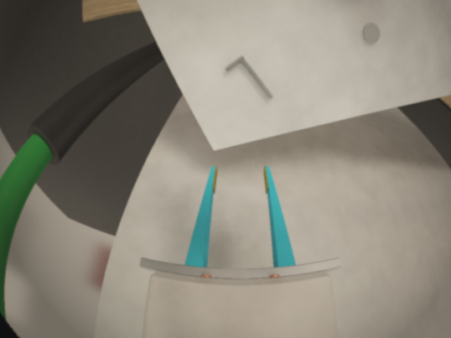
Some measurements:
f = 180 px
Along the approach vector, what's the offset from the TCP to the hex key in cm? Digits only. 4.9
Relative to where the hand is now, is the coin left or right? right
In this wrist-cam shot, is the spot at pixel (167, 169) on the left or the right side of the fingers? left
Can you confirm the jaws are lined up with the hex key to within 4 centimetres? No
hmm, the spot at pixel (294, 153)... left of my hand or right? right
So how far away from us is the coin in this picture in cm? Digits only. 10.3
